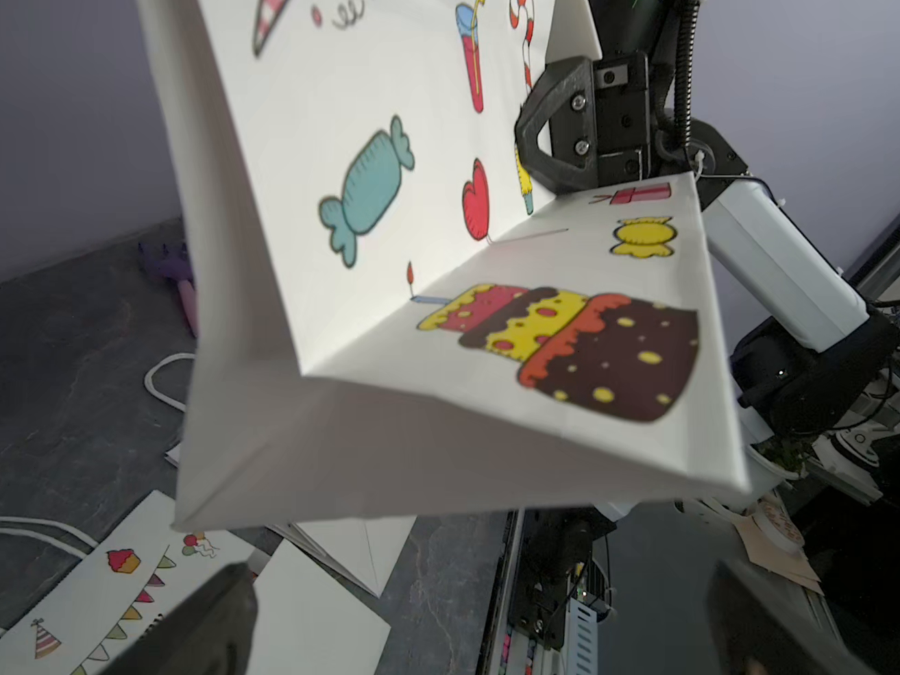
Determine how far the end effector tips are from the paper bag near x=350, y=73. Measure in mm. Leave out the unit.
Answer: 102
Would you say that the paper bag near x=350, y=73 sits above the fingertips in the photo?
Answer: yes
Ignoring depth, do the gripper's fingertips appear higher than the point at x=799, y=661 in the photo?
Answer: yes
